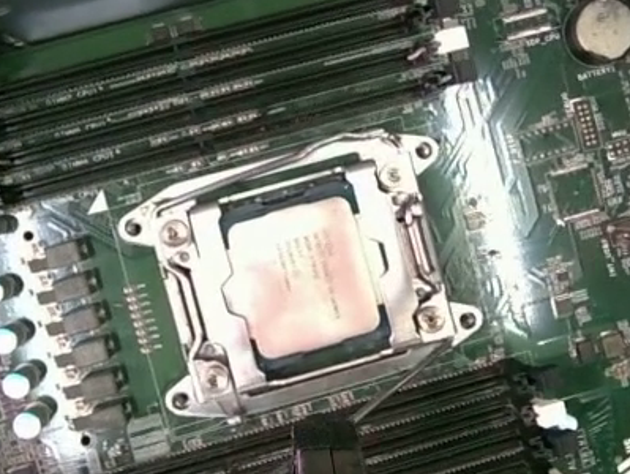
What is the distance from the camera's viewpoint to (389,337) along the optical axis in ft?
0.642

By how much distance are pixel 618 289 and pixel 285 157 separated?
11.7cm

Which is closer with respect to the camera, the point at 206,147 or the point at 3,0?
the point at 3,0

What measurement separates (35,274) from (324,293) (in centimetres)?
8.9

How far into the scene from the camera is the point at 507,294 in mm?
205

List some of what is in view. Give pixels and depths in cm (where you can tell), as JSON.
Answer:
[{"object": "green motherboard", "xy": [577, 264], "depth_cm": 20.7}, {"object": "thin wire locking lever", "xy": [411, 373]}, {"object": "cpu cover", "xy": [406, 252], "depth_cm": 19.5}, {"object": "coin battery", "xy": [600, 27], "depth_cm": 19.8}]

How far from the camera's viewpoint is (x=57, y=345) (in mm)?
191

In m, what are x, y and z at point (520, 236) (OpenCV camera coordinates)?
(0.066, 0.000, 0.205)

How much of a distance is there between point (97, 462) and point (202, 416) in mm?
36

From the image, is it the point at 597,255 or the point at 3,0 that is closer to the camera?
the point at 3,0

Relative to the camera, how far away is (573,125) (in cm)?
20.5

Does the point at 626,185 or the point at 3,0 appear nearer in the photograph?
the point at 3,0

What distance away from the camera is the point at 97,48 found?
0.188 m

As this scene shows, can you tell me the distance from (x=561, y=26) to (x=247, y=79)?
0.103m

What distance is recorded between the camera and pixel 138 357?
194 mm

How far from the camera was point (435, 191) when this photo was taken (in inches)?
7.91

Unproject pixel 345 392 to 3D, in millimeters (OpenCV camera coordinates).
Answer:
(9, 49, 200)

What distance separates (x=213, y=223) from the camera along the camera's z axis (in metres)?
0.188
